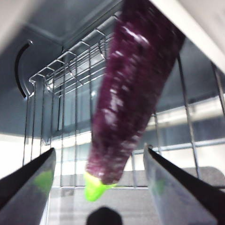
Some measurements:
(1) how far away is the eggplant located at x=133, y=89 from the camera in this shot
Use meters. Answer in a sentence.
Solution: The camera depth at the eggplant located at x=133, y=89 is 0.132 m.
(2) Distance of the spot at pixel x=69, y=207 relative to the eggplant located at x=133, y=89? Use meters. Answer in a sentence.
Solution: The real-world distance between the eggplant located at x=133, y=89 and the spot at pixel x=69, y=207 is approximately 0.247 m.
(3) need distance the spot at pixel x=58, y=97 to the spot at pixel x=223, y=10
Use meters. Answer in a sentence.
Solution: Taking depth into account, the spot at pixel x=58, y=97 and the spot at pixel x=223, y=10 are 0.296 m apart.
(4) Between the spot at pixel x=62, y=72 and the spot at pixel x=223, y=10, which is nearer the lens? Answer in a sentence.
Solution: Of the spot at pixel x=223, y=10 and the spot at pixel x=62, y=72, the shallower in depth is the spot at pixel x=223, y=10.
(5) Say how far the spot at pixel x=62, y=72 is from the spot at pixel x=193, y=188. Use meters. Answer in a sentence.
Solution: Measured in 3D, the distance from the spot at pixel x=62, y=72 to the spot at pixel x=193, y=188 is 0.300 m.
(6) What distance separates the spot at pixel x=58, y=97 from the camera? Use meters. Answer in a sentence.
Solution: Seen from the camera, the spot at pixel x=58, y=97 lies at a depth of 0.349 m.
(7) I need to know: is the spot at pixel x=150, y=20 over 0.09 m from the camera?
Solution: yes
